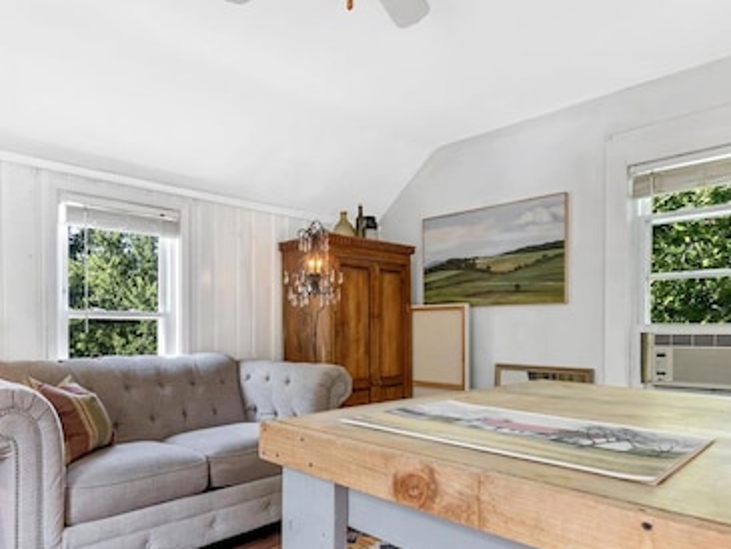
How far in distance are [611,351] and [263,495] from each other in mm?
2434

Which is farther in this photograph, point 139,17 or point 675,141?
point 675,141

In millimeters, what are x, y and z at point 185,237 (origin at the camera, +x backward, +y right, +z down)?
(-3479, -1257, -252)

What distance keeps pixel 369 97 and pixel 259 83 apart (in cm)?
73

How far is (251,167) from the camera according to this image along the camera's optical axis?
367cm

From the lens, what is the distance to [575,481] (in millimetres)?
636

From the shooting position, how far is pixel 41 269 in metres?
2.76

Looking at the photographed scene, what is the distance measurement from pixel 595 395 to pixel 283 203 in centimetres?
306

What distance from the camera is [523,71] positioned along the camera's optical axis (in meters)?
3.40

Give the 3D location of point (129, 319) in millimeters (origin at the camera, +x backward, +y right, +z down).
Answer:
(-3215, -1564, 295)

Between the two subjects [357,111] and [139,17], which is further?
[357,111]

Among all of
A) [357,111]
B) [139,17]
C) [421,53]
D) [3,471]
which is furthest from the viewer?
[357,111]

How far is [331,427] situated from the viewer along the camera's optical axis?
91 cm

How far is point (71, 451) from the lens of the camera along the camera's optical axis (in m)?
2.03

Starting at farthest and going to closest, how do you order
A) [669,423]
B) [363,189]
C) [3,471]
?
[363,189]
[3,471]
[669,423]

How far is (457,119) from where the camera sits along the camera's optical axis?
401cm

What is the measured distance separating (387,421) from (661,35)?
3.03 m

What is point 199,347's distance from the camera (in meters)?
3.46

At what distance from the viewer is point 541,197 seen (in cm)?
399

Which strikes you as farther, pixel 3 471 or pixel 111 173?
pixel 111 173

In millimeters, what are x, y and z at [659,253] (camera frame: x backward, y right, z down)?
(-3672, 1832, -106)

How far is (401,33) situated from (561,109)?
1628 mm

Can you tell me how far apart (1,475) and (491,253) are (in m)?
3.49
